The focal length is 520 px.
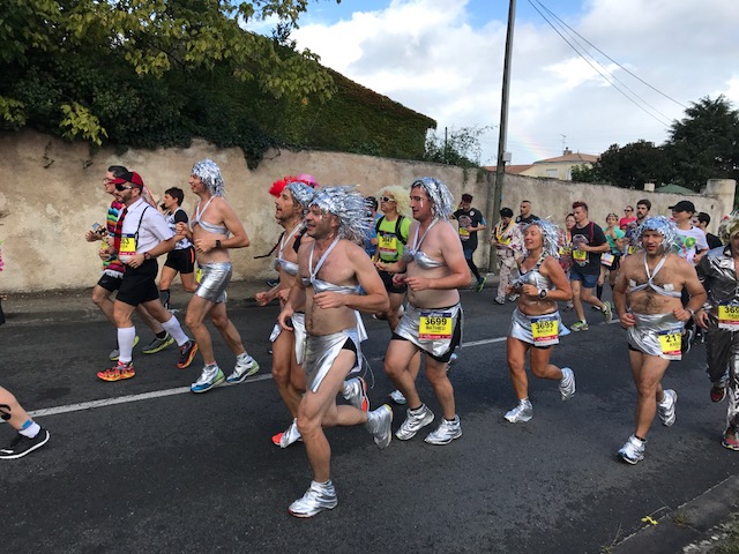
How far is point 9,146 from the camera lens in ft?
26.3

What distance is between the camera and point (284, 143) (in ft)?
34.8

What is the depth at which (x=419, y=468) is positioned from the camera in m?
3.51

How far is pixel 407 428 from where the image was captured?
3936mm

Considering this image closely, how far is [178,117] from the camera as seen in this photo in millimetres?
9234

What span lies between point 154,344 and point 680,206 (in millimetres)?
6498

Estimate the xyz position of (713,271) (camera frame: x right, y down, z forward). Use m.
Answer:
(2.89, -0.04, 4.35)

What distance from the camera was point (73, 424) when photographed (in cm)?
393

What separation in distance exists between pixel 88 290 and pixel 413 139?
453 inches

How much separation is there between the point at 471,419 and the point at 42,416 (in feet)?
11.3

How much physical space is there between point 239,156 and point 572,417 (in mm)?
7928

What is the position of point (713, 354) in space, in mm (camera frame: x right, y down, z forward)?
(2925, 664, 4406)

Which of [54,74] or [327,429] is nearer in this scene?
[327,429]

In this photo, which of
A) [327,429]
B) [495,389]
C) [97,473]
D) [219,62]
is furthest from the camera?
[219,62]

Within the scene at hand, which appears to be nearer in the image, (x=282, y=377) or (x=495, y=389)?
(x=282, y=377)

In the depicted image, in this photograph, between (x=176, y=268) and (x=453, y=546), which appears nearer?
(x=453, y=546)

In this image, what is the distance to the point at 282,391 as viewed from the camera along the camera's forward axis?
12.2 feet

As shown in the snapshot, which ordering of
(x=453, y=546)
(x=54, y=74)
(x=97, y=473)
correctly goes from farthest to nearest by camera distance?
(x=54, y=74), (x=97, y=473), (x=453, y=546)

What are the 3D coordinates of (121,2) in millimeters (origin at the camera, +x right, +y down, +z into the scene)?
(-3610, -3998, 7543)

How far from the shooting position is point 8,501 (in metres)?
2.92

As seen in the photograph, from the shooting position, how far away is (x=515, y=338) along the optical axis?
4332mm

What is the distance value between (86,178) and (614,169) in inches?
1546

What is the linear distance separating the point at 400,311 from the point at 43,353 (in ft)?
12.9
